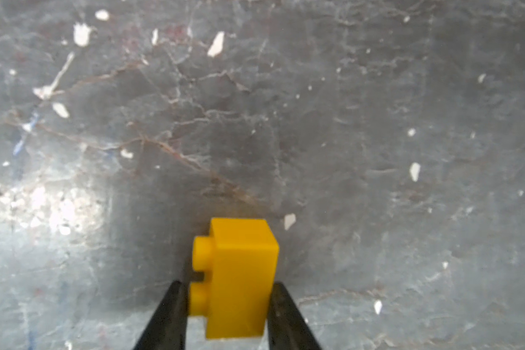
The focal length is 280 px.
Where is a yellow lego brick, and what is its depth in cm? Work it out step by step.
Location: (235, 255)
Endpoints: (204, 276), (272, 282)
Size in pixels = √((272 − 204)² + (282 − 276)²) = 68 px
True size ≈ 2.1 cm
Distance from the camera = focal length × true size ÷ size in pixels = 280 × 2.1 ÷ 68 = 8.6 cm
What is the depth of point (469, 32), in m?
0.09
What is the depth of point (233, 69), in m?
0.08
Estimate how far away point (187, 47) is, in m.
0.08
